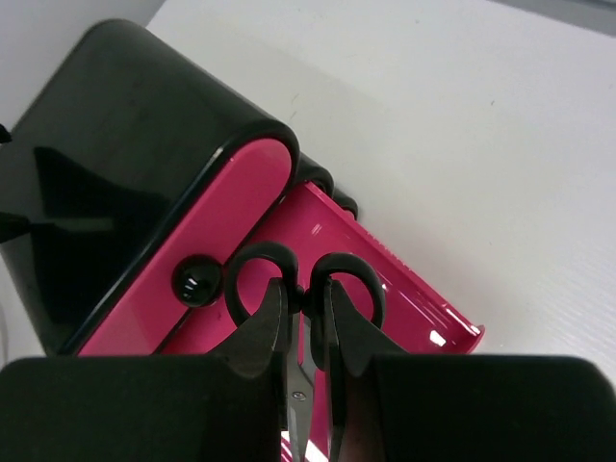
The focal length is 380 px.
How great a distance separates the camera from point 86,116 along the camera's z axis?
0.246m

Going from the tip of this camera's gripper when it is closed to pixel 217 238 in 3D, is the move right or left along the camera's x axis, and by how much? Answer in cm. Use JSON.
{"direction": "left", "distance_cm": 5.4}

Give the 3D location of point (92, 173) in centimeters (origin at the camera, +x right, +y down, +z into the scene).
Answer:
(-13.4, -3.7, 22.6)

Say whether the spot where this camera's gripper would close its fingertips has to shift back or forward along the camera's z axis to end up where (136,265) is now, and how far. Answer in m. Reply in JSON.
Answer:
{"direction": "forward", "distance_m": 0.046}

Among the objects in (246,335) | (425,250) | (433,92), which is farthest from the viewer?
(433,92)

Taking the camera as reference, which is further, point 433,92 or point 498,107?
point 433,92

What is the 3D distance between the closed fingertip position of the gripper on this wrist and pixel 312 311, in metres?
0.009

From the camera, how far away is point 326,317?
0.108 meters

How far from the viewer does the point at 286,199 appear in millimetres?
253

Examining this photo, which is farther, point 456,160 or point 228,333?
point 456,160

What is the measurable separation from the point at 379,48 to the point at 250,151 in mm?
268

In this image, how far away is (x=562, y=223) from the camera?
28.1cm

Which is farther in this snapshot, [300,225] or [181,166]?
[300,225]

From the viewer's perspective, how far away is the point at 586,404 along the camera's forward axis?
32mm

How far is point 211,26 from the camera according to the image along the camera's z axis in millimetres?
523

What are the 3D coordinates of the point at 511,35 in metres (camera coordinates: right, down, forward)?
(0.178, -0.182, 0.339)

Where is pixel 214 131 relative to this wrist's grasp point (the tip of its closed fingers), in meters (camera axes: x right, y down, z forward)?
(-0.050, -0.076, 0.048)

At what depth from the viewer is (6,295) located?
53.6cm

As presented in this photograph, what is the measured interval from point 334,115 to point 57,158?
252mm

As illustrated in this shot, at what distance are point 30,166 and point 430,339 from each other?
290mm

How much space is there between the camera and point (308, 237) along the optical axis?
257 mm

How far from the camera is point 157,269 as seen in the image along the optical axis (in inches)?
7.91

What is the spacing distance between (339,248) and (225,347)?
0.172m

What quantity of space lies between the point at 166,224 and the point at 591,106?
1.067ft

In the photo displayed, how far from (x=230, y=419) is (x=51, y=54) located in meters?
0.760

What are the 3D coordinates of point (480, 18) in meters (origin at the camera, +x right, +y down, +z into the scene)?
(0.158, -0.206, 0.356)

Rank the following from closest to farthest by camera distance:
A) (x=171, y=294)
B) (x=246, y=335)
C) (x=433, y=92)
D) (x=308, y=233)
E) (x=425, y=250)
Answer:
1. (x=246, y=335)
2. (x=171, y=294)
3. (x=308, y=233)
4. (x=425, y=250)
5. (x=433, y=92)
